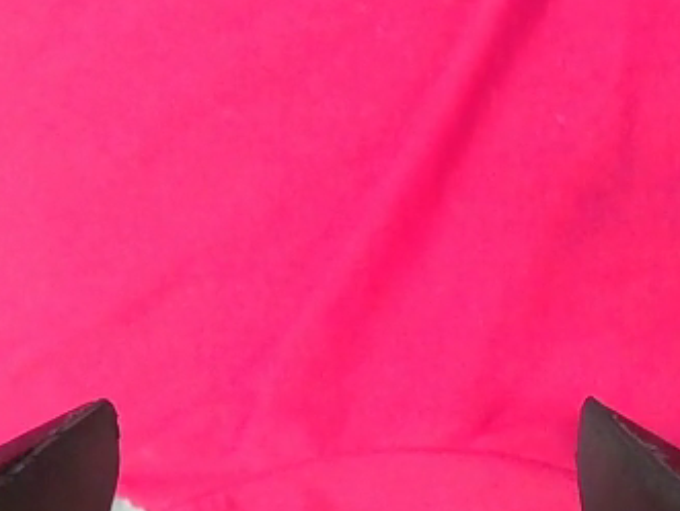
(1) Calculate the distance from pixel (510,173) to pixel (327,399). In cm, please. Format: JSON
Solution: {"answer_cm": 9.8}
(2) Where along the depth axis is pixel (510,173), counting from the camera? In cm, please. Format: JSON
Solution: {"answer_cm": 25.3}
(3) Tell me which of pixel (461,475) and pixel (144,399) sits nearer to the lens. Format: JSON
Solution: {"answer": "pixel (461,475)"}
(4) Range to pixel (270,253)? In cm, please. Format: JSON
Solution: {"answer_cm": 28.8}
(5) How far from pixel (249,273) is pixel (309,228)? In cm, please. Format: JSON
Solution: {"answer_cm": 2.8}
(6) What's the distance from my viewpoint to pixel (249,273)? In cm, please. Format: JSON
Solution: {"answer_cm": 29.2}
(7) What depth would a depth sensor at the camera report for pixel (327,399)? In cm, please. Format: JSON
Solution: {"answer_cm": 27.8}
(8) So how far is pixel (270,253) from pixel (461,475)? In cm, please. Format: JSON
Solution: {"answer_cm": 10.1}
